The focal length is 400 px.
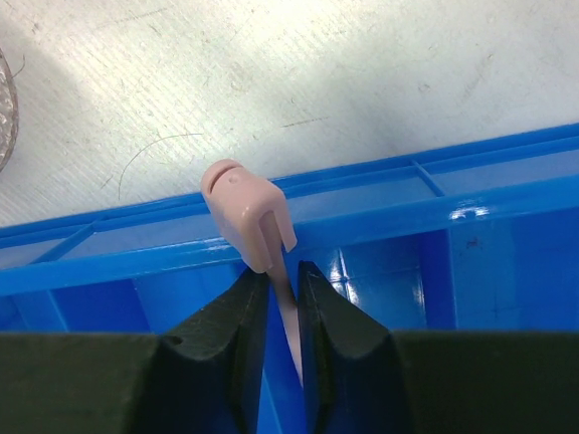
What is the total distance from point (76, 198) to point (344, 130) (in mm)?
152

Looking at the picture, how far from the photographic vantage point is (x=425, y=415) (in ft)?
0.10

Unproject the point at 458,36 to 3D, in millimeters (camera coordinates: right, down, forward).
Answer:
(76, -81, 176)

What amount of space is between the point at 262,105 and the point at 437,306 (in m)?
0.14

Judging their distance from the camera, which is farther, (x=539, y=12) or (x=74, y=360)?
(x=539, y=12)

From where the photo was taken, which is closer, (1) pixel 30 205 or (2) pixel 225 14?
(2) pixel 225 14

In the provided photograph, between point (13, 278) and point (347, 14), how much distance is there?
17.2 cm

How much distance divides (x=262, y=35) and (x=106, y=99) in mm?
86

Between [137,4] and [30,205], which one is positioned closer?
[137,4]

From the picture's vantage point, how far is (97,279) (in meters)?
0.14

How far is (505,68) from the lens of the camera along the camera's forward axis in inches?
7.04

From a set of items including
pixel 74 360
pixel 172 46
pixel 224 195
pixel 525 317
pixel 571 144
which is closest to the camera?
pixel 74 360

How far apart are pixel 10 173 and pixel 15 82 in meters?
0.05

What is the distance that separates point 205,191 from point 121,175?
0.13 m

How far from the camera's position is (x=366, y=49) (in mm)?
181

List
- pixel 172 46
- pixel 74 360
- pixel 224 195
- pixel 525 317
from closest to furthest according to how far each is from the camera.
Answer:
pixel 74 360 < pixel 224 195 < pixel 172 46 < pixel 525 317

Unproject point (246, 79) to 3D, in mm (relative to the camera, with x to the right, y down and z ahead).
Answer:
(-21, -66, 191)

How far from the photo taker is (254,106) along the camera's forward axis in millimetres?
195

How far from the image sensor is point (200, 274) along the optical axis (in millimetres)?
225

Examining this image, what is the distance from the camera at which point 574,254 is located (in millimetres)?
198

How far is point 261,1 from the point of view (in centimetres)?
17.8

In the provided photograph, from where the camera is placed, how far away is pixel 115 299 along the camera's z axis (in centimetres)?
21.2

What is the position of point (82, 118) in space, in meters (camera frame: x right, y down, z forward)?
(-0.107, -0.051, 0.204)
